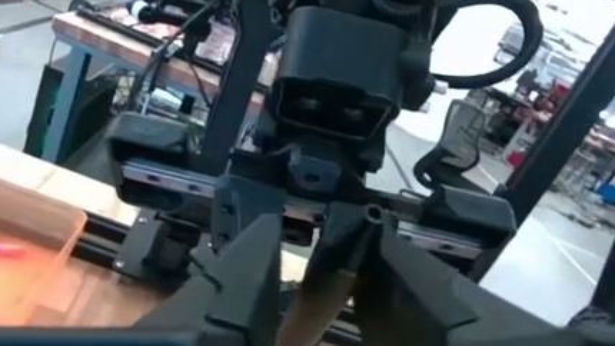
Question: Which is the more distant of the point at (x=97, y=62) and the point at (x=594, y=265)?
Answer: the point at (x=594, y=265)

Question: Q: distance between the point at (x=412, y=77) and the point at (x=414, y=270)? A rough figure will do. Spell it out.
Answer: twelve centimetres

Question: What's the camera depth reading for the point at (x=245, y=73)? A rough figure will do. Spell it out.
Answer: fifty-one centimetres

